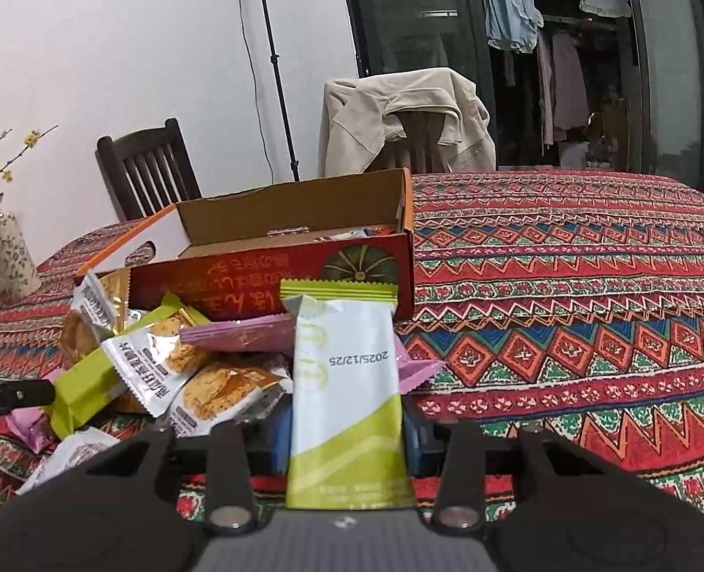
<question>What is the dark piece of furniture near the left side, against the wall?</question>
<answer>It is a wooden chair with a slatted back.</answer>
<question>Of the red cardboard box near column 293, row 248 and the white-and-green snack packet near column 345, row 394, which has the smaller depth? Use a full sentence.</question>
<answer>In the comparison between the red cardboard box near column 293, row 248 and the white-and-green snack packet near column 345, row 394, the closer to the camera is the white-and-green snack packet.</answer>
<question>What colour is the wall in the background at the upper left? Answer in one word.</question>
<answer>White</answer>
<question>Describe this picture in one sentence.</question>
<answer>A gripper holds a wrapped snack above a table with a patterned cloth, with more snack packets and an open cardboard box behind it.</answer>
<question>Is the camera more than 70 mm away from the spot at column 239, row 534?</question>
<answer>no</answer>
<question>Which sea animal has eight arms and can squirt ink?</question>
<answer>An octopus</answer>
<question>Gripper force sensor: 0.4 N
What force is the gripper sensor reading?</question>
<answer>The gripper force sensor reads 0.4 N.</answer>
